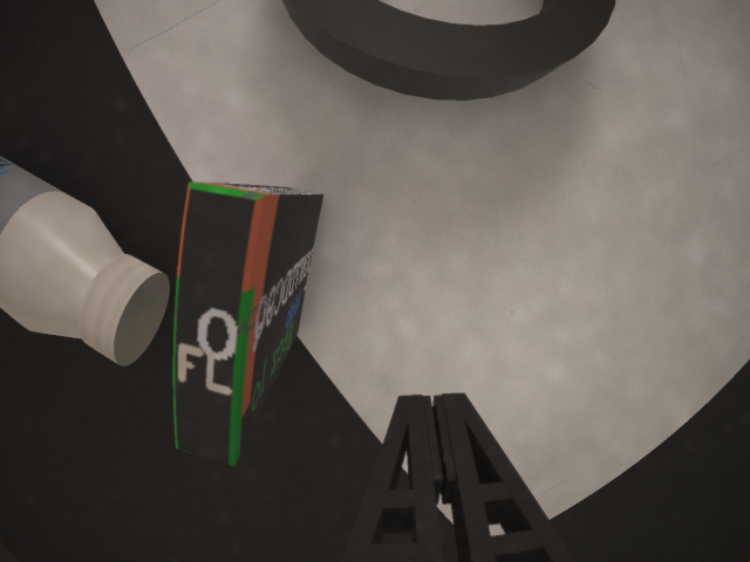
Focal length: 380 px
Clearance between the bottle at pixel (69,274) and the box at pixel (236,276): 29 millimeters
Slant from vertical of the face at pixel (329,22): 90 deg
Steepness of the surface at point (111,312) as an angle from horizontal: 23 deg
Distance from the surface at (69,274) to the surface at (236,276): 70 millimeters
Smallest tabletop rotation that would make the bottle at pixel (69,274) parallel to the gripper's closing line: 27 deg
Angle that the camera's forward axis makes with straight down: 13 deg
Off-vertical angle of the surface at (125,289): 40 deg
